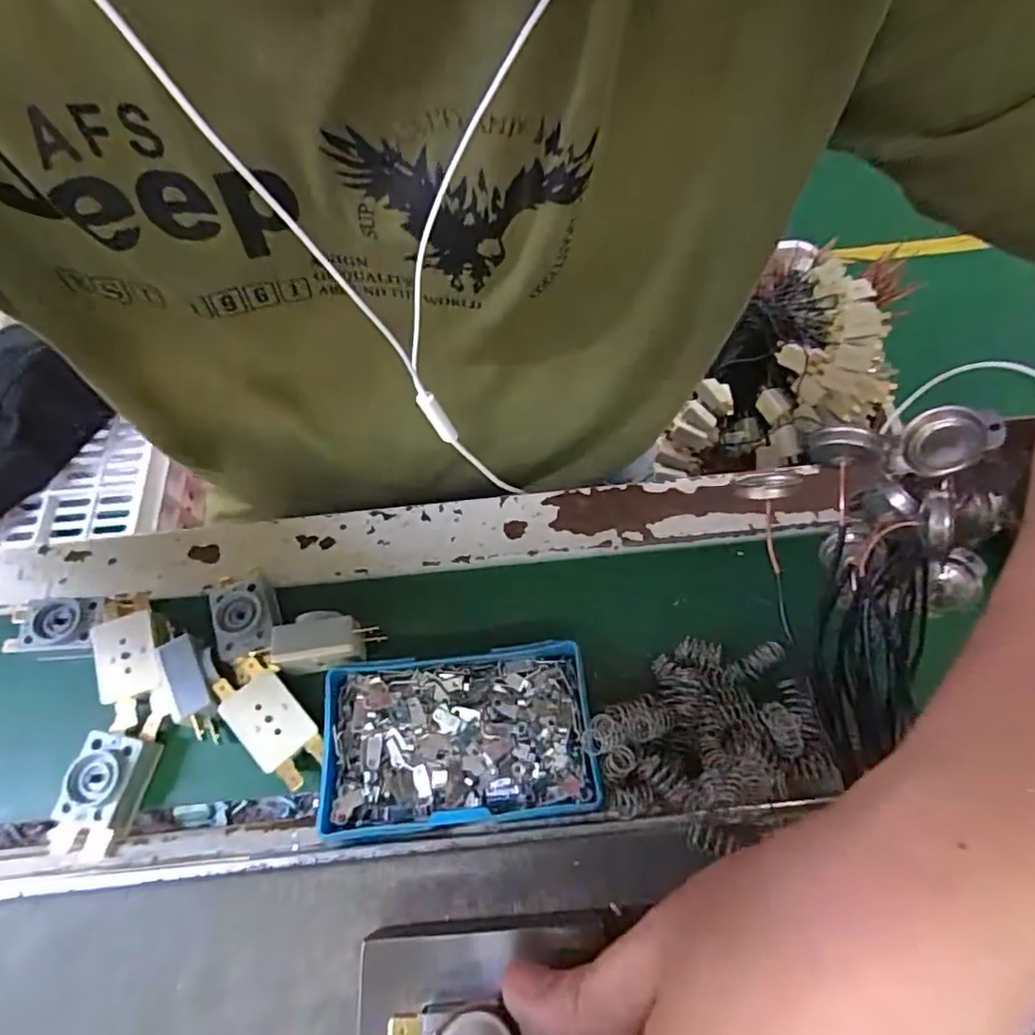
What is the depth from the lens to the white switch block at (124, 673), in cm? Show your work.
Edge pixels: (117, 600), (132, 731)
Real span parallel to the image plane ≈ 6.3 cm
Span in pixels = √((132 − 117)² + (731 − 600)²) = 132 px
Focal length ≈ 620 px
Depth = focal length × real span / span in pixels = 620 × 6.3 / 132 = 29.6 cm
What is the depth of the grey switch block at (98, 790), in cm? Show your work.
Edge pixels: (150, 717), (91, 861)
Real span parallel to the image plane ≈ 6.9 cm
Span in pixels = √((150 − 91)² + (861 − 717)²) = 156 px
Depth = focal length × real span / span in pixels = 620 × 6.9 / 156 = 27.4 cm
